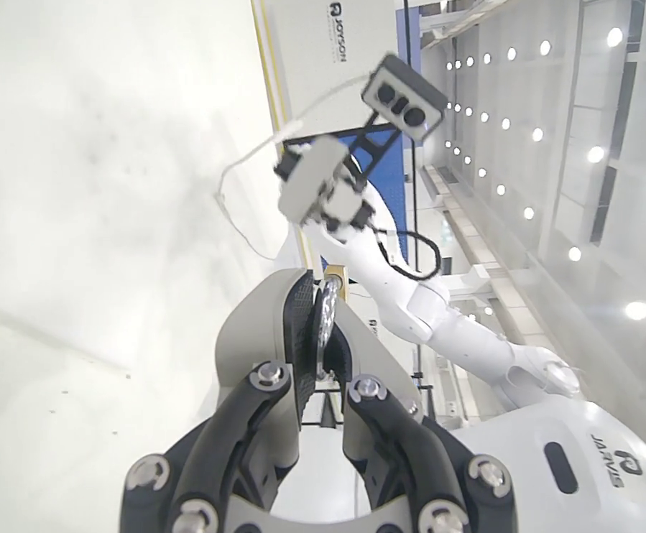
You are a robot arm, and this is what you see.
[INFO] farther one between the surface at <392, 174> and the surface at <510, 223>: surface at <510, 223>
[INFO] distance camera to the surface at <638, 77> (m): 5.41
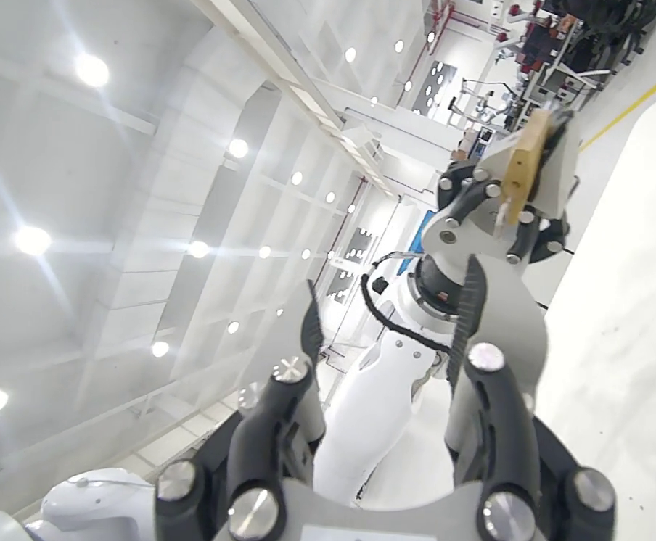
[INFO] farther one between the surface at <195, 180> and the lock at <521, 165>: surface at <195, 180>
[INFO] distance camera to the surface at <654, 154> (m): 0.39
